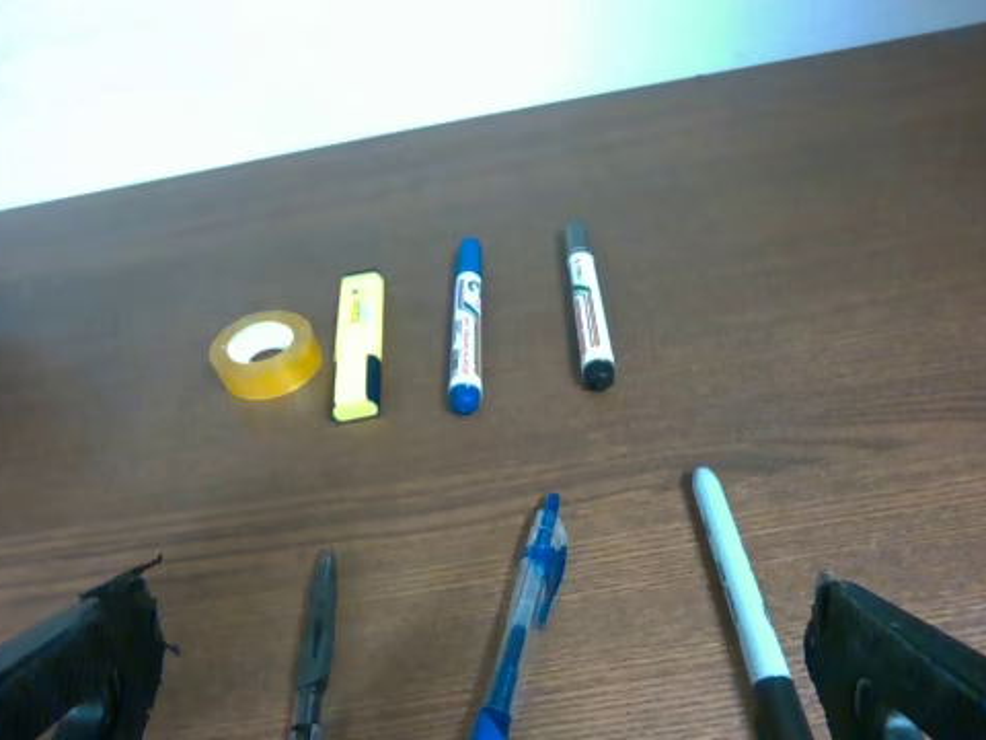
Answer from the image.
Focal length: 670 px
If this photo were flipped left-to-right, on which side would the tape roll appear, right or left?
right

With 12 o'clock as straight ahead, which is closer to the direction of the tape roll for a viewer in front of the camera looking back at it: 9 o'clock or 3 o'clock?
3 o'clock

